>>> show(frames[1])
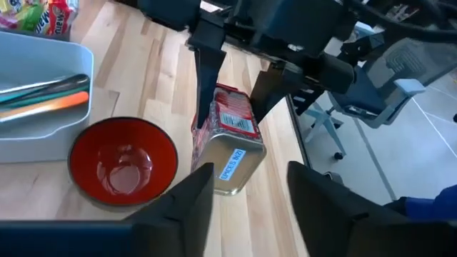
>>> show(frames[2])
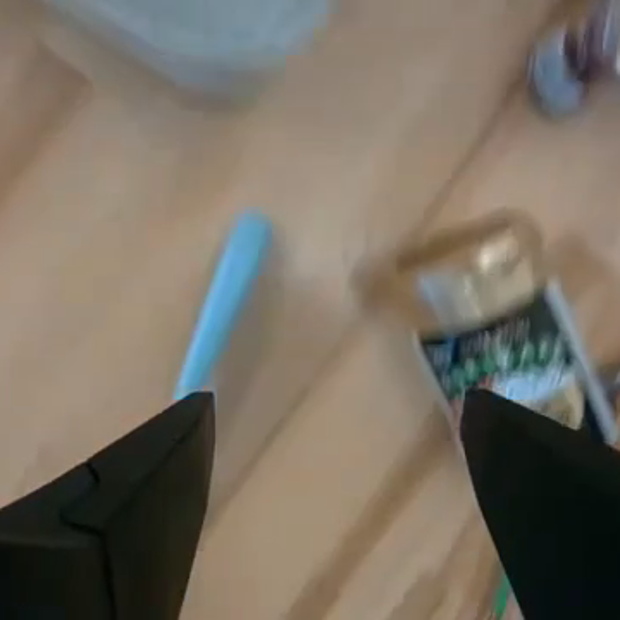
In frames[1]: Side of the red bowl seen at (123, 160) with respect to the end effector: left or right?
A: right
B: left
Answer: B
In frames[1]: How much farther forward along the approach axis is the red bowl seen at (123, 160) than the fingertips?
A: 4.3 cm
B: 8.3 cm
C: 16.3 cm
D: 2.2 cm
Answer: C
